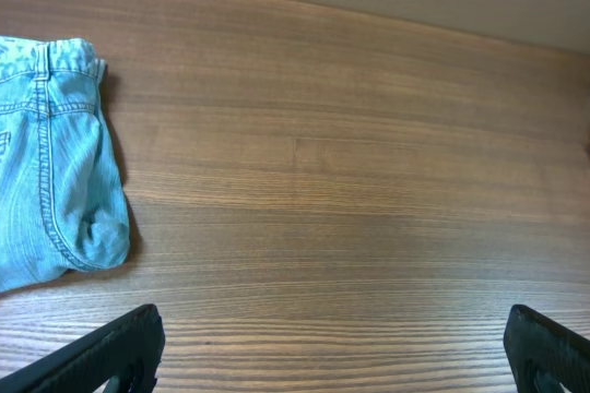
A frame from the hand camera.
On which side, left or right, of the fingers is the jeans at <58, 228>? It's left for the jeans at <58, 228>.
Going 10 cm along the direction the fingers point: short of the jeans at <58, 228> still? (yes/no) Yes.
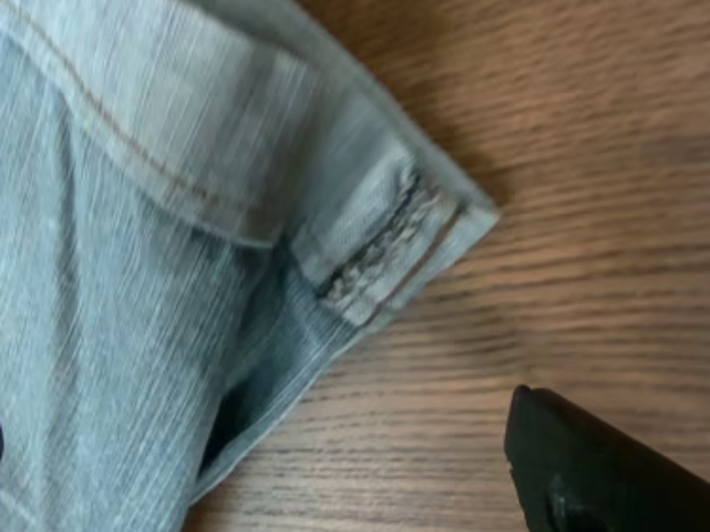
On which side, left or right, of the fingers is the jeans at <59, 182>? It's left for the jeans at <59, 182>.
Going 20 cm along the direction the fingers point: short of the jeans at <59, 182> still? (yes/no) No.
